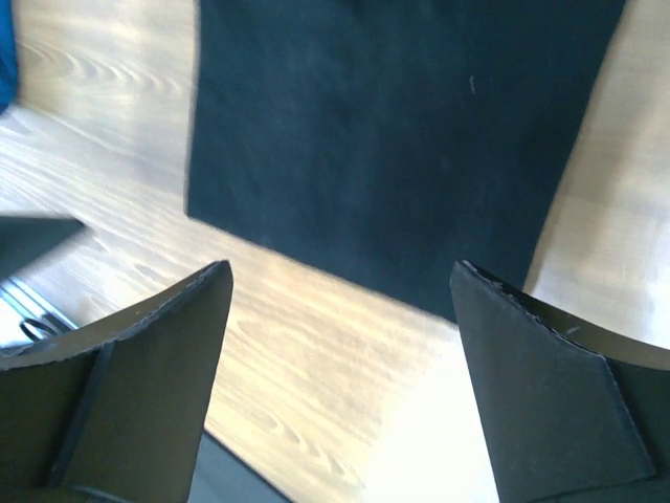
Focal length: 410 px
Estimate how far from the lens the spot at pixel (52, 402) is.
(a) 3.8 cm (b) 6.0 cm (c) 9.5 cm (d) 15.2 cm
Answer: b
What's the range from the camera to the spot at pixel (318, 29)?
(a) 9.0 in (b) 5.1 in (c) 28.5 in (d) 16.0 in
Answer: a
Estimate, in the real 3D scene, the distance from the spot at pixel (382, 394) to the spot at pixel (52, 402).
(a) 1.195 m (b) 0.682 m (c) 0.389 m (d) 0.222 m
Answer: d
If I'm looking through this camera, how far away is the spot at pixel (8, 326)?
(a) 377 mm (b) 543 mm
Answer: b
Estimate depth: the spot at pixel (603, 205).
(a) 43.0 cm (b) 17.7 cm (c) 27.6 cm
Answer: b
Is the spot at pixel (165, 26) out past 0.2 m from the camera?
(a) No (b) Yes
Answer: b
